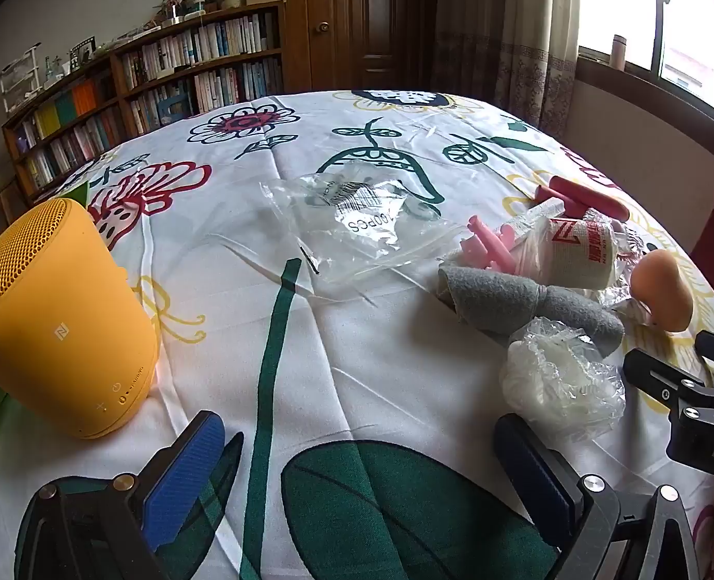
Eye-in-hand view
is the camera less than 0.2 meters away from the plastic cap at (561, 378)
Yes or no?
Yes.
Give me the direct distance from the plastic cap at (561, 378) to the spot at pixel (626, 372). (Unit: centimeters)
7.5
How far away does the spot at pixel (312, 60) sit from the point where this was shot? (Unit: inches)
53.2
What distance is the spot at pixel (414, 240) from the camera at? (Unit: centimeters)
17.6
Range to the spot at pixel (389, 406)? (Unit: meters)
0.110
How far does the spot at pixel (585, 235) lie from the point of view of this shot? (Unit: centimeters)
12.9
